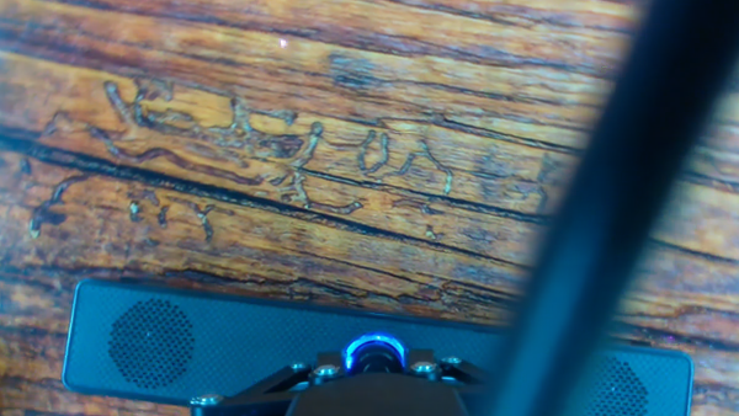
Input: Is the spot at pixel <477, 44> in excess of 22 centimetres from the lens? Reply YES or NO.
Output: YES
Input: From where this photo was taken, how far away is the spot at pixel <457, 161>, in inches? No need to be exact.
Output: 13 inches
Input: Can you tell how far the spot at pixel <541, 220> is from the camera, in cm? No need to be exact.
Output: 33 centimetres
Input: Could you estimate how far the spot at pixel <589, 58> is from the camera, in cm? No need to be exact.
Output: 33 centimetres
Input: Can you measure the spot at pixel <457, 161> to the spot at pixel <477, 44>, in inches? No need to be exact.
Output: 3 inches
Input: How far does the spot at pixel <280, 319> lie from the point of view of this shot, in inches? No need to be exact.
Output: 11 inches
